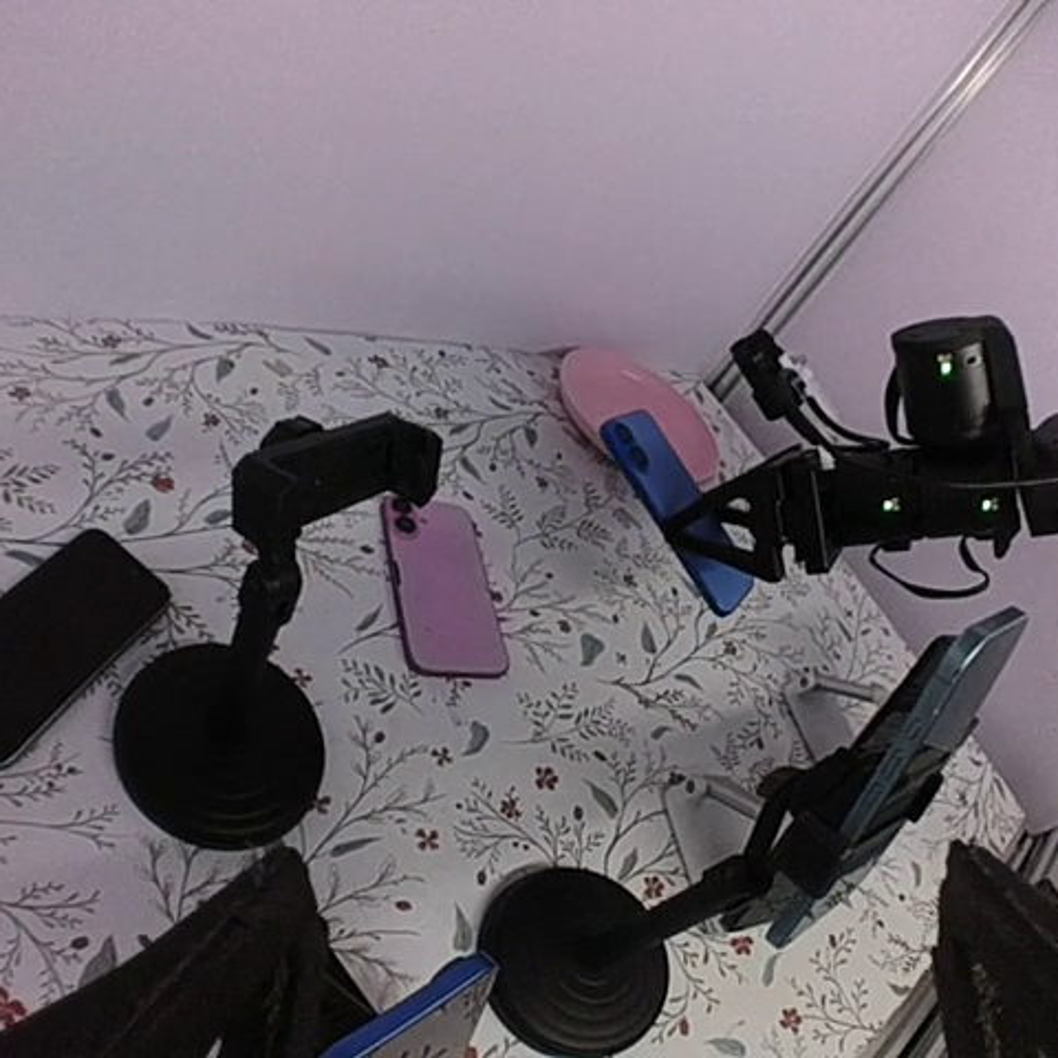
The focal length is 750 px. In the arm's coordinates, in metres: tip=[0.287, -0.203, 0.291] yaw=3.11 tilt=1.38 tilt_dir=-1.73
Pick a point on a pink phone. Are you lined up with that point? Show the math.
Pink phone: at (448, 618)
Spot straight below the gripper: (362, 1030)
Gap right in the image ~ 0.039 m
Gap up in the image ~ 0.292 m
Image right, in the arm's axes = (cos(yaw), sin(yaw)) = (cos(3.11), sin(3.11)) = (-1.000, 0.032)
Image up, in the arm's axes = (-sin(yaw), cos(yaw)) = (-0.032, -1.000)
Move = gap right * image right + gap up * image up = 0.039 * (-1.000, 0.032) + 0.292 * (-0.032, -1.000) = (-0.048, -0.291) m
Target = tip + move = (0.287, -0.203) + (-0.048, -0.291) = (0.239, -0.494) m
Distance to move = sqrt((-0.048)**2 + (-0.291)**2) = 0.295 m
Lined up (within 0.02 m)? 0.295 >= 0.02, so no
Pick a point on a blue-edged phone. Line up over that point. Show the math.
Blue-edged phone: at (635, 439)
Spot straight below the gripper: (362, 1030)
Gap right in the image ~ 0.095 m
Gap up in the image ~ 0.371 m
Image right, in the arm's axes = (cos(yaw), sin(yaw)) = (cos(3.11), sin(3.11)) = (-1.000, 0.032)
Image up, in the arm's axes = (-sin(yaw), cos(yaw)) = (-0.032, -1.000)
Move = gap right * image right + gap up * image up = 0.095 * (-1.000, 0.032) + 0.371 * (-0.032, -1.000) = (-0.107, -0.368) m
Target = tip + move = (0.287, -0.203) + (-0.107, -0.368) = (0.180, -0.571) m
Distance to move = sqrt((-0.107)**2 + (-0.368)**2) = 0.383 m
Lined up already (within 0.02 m)? 0.383 >= 0.02, so no
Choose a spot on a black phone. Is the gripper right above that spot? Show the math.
Black phone: at (7, 673)
Spot straight below the gripper: (362, 1030)
Gap right in the image ~ -0.181 m
Gap up in the image ~ 0.128 m
Image right, in the arm's axes = (cos(yaw), sin(yaw)) = (cos(3.11), sin(3.11)) = (-1.000, 0.032)
Image up, in the arm's axes = (-sin(yaw), cos(yaw)) = (-0.032, -1.000)
Move = gap right * image right + gap up * image up = -0.181 * (-1.000, 0.032) + 0.128 * (-0.032, -1.000) = (0.177, -0.134) m
Target = tip + move = (0.287, -0.203) + (0.177, -0.134) = (0.464, -0.337) m
Distance to move = sqrt(0.177**2 + (-0.134)**2) = 0.222 m
Lined up (within 0.02 m)? 0.222 >= 0.02, so no
